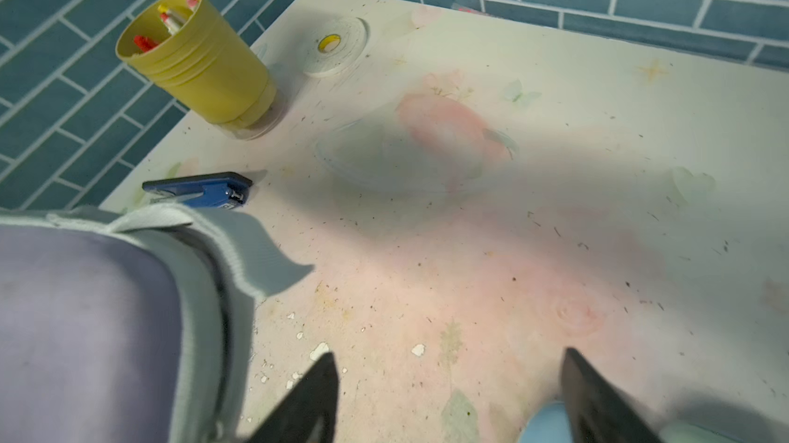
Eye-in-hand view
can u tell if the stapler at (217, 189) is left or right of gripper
Left
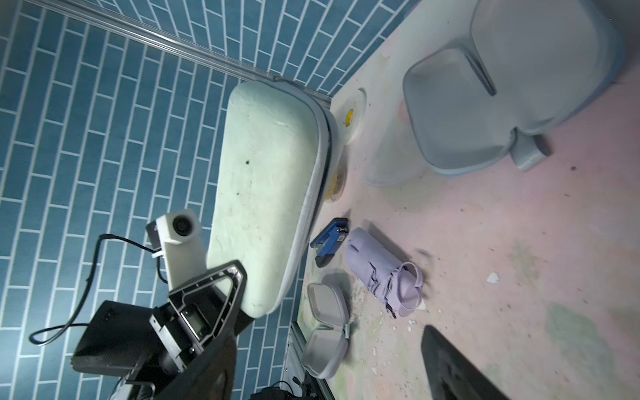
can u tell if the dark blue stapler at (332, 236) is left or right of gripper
Right
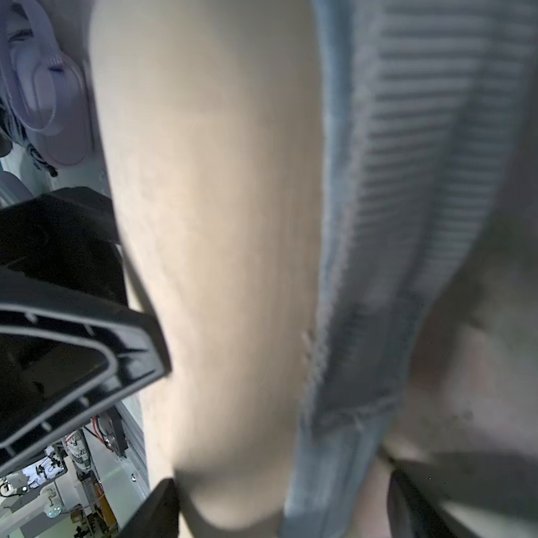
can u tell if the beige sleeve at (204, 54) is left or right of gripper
Left
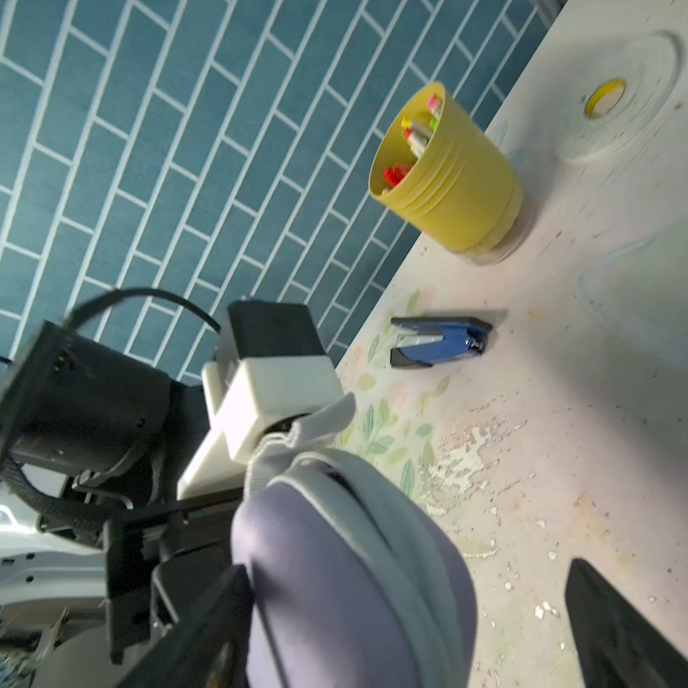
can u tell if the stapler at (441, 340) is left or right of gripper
Right
